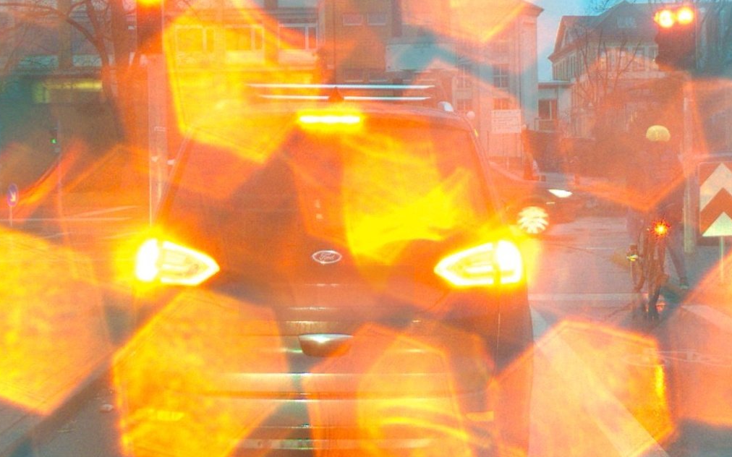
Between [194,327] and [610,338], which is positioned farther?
[610,338]

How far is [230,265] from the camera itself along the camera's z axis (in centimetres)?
472

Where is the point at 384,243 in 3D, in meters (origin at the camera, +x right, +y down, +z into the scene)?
(0.07, 0.06, 4.75)

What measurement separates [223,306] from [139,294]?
325 mm

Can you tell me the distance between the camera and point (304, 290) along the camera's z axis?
473 cm

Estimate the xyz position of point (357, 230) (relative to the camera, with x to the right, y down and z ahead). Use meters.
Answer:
(-0.03, 0.01, 4.76)

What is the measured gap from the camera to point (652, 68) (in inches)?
487

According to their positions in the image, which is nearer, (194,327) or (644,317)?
(194,327)

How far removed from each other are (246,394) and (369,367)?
1.63 feet

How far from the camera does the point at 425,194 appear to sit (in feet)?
15.6

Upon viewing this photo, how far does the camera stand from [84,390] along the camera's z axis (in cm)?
713

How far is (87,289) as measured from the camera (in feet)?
41.4

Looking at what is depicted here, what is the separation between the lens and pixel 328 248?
477 centimetres

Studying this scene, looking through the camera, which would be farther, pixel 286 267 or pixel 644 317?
pixel 644 317

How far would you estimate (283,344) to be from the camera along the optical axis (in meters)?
4.74

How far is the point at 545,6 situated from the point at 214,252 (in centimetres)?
1153

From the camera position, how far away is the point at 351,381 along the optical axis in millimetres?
4694

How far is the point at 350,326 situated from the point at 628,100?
27.7ft

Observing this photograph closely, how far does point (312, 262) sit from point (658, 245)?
8412mm

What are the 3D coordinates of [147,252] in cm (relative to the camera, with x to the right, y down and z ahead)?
(-86, 9, 469)

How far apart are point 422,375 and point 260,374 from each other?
0.64 m
